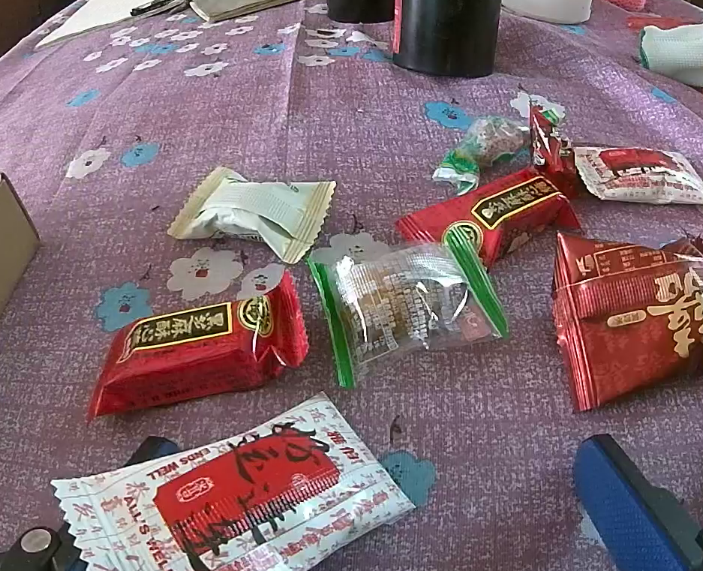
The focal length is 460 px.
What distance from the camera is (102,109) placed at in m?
0.235

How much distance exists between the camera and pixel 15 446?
11.1 centimetres

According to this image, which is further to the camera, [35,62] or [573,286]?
[35,62]

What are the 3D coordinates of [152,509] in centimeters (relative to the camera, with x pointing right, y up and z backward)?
(-3.9, -4.2, -7.6)

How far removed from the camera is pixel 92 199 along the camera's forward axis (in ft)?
0.593

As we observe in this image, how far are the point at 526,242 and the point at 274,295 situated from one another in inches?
3.43

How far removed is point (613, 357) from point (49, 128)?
30.9 centimetres

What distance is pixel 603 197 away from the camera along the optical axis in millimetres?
158

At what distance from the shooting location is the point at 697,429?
0.104 metres

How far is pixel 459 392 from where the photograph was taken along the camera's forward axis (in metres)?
0.120

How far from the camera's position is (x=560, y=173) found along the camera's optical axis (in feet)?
0.507

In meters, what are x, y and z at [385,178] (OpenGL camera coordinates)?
(0.013, 0.041, -0.175)

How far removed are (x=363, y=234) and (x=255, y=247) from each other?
3.7cm

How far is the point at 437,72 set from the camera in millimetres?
220

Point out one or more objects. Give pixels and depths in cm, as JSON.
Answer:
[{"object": "dark red bag", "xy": [640, 316], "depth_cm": 10.9}, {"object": "cream packet", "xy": [250, 210], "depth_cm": 14.2}, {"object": "white-and-red packet", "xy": [227, 511], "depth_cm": 8.0}, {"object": "red bar packet", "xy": [197, 338], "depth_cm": 11.6}, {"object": "purple flowered tablecloth", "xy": [476, 563], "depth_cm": 9.1}]

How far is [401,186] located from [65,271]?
0.443ft

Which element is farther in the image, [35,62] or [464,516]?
[35,62]

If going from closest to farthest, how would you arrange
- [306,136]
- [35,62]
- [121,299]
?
[121,299] < [306,136] < [35,62]
